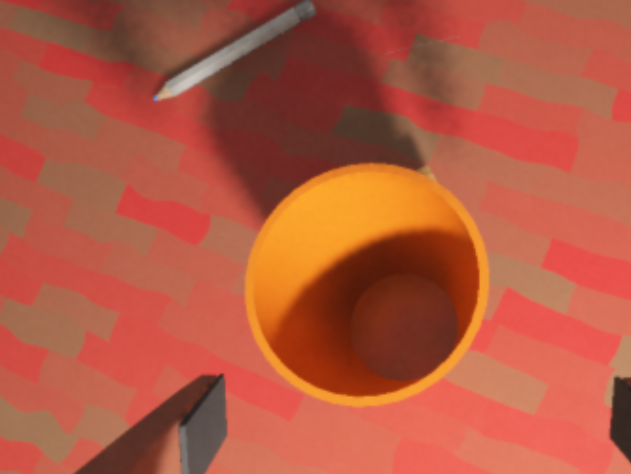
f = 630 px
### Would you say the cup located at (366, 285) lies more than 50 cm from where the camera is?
no

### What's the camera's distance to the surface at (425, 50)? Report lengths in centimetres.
The surface at (425, 50) has a depth from the camera of 33.9 cm.

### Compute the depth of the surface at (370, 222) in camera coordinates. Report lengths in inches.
The surface at (370, 222) has a depth from the camera of 10.0 in.

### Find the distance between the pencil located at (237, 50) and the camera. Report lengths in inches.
Relative to the camera, the pencil located at (237, 50) sits at a depth of 14.2 in.

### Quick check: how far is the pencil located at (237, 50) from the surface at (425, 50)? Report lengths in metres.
Going straight from the pencil located at (237, 50) to the surface at (425, 50) covers 0.101 m.

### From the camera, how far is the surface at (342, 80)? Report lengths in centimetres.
The range from the camera to the surface at (342, 80) is 34.7 cm.

